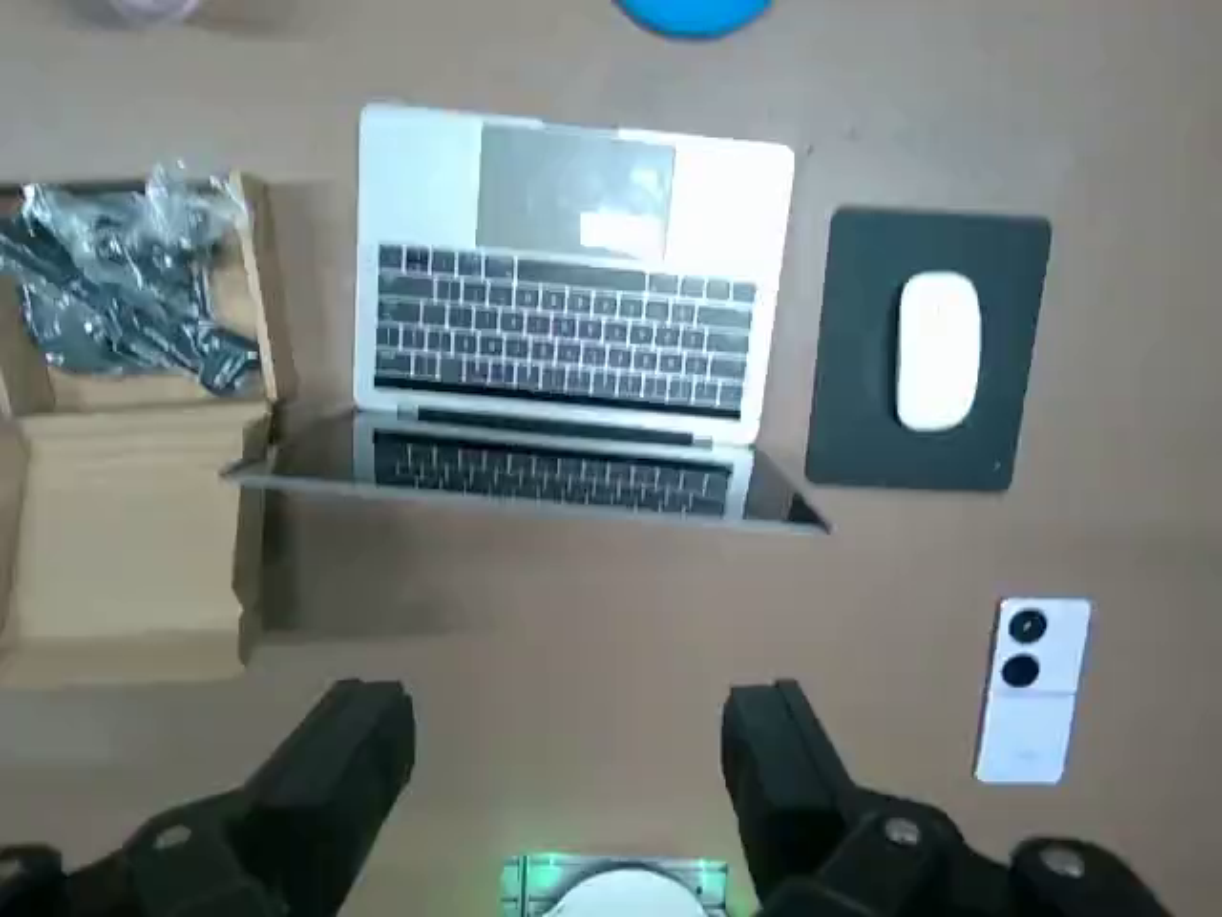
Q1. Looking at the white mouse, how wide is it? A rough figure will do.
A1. It's about 6 cm across.

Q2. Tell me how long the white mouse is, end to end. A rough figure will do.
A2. About 12 cm, I think.

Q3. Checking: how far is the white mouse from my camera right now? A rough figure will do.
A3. It's about 53 cm away.

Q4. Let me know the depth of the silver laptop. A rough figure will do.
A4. Close to 54 cm.

